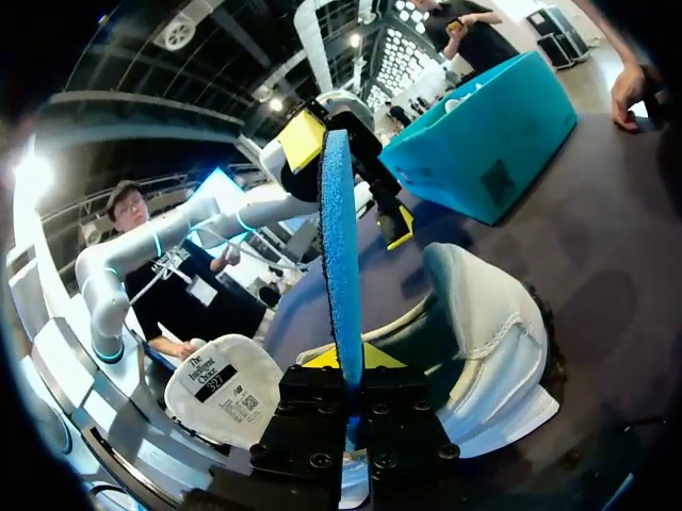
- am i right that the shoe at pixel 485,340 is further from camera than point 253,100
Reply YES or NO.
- NO
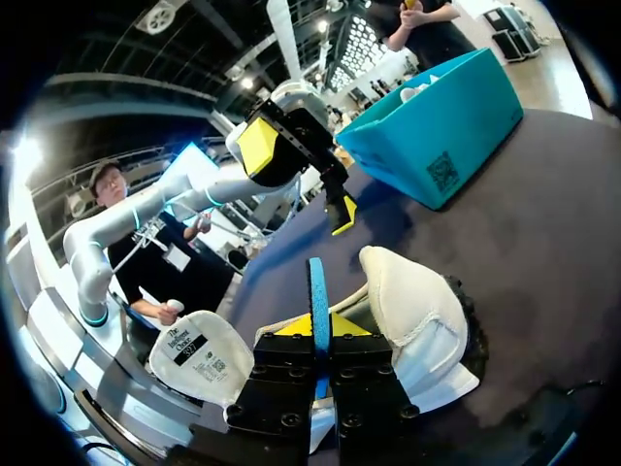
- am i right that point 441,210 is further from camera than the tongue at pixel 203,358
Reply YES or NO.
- YES
